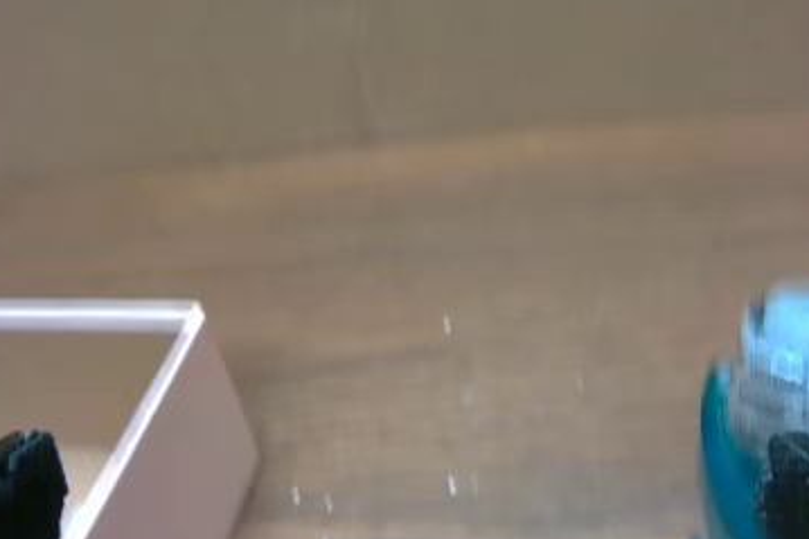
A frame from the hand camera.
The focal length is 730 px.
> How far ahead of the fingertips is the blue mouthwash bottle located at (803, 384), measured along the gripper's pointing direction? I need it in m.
0.061
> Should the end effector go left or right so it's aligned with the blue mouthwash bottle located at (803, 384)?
right
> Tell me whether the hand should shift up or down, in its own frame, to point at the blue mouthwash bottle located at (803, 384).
down
